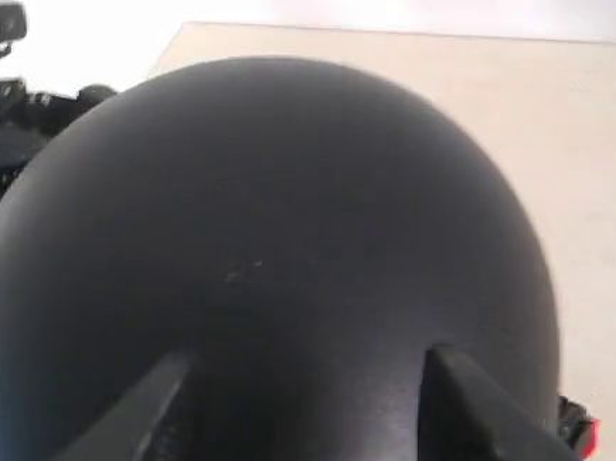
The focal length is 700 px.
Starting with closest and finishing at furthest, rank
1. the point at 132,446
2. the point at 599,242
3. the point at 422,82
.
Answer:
the point at 132,446, the point at 599,242, the point at 422,82

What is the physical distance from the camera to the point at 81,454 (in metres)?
0.082

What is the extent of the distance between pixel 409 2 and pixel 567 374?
445 mm

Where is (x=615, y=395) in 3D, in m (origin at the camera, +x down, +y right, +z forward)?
(0.115, 0.214, 0.492)

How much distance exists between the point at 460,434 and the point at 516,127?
2.006 ft

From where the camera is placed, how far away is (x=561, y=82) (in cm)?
66.6

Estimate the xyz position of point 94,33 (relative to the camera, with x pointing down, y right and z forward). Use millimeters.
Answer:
(-275, -297, 972)

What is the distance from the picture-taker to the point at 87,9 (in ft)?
3.126

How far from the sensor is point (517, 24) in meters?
0.702

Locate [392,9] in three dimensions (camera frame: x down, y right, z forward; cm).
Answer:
(-25.5, 9.8, 79.5)

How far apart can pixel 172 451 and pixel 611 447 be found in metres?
0.456

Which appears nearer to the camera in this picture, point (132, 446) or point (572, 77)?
point (132, 446)

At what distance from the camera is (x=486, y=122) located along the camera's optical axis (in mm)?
688

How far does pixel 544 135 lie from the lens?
64.3 centimetres

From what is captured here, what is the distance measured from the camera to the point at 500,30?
0.727 meters

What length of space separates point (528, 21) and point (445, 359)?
655 mm

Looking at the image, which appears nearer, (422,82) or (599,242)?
(599,242)

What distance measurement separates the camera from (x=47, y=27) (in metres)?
0.915

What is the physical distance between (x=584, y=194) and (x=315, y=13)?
1.497ft

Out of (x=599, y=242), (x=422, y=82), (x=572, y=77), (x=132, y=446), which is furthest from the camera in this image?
(x=422, y=82)

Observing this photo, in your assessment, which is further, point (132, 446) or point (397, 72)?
point (397, 72)

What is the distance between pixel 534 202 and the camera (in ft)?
2.002
